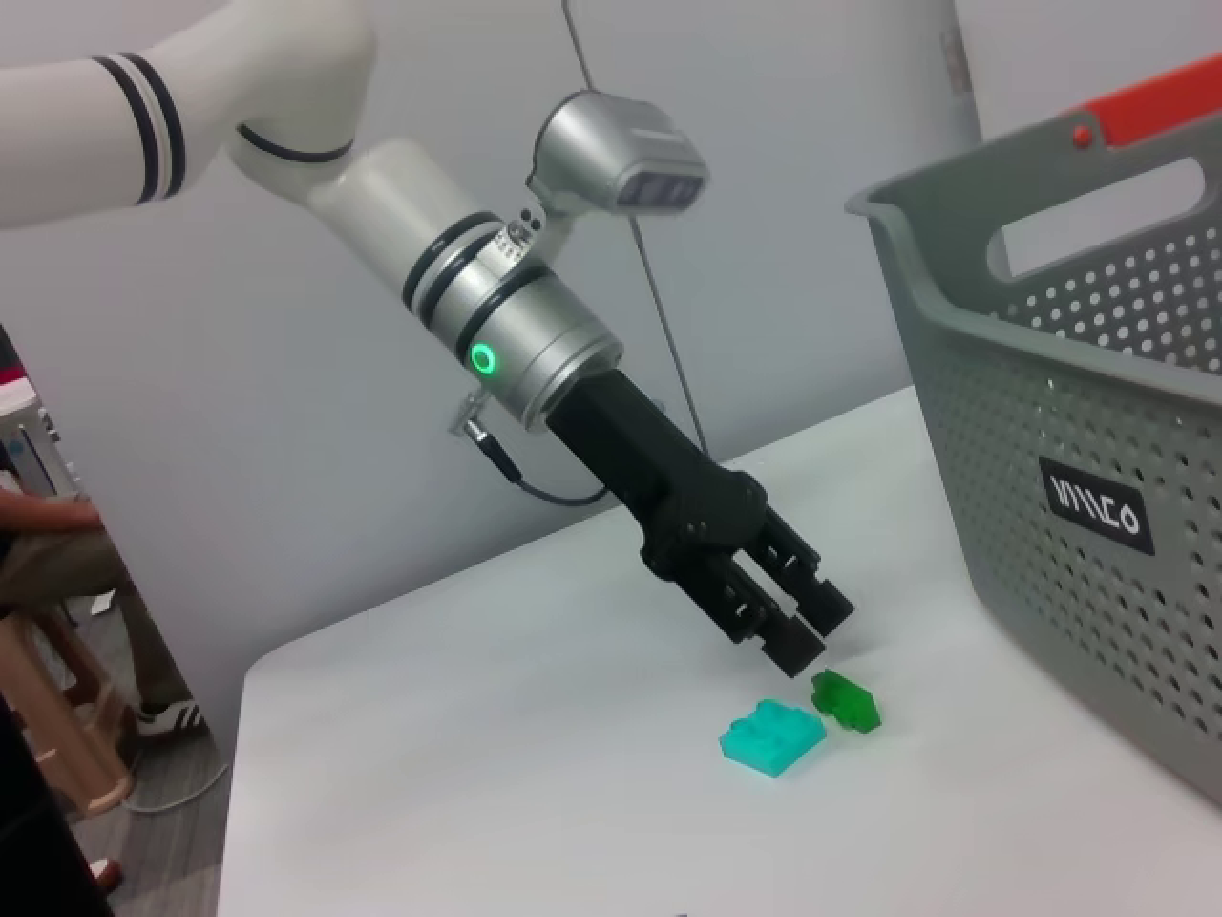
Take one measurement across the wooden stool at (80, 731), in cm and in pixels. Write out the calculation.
Physical size ≈ 49.0 cm
Endpoints: (18, 614), (118, 802)
Apparent size = √((118 - 18)² + (802 - 614)²) = 213 px
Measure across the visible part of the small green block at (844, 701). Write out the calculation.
Physical size ≈ 3.5 cm
Endpoints: (811, 680), (880, 725)
Apparent size = √((880 - 811)² + (725 - 680)²) = 82 px
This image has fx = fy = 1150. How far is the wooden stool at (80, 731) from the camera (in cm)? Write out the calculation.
Distance from the camera = focal length × physical size / apparent size = 1150 × 49.0 / 213 = 264.6 cm
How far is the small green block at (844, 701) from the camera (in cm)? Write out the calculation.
Distance from the camera = focal length × physical size / apparent size = 1150 × 3.5 / 82 = 49.1 cm
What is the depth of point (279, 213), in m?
0.764
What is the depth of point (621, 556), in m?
0.745
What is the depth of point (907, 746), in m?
0.464
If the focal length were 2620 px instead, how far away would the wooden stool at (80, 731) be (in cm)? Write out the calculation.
Distance from the camera = focal length × physical size / apparent size = 2620 × 49.0 / 213 = 602.7 cm
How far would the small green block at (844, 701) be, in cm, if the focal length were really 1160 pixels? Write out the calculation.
Distance from the camera = focal length × physical size / apparent size = 1160 × 3.5 / 82 = 49.5 cm
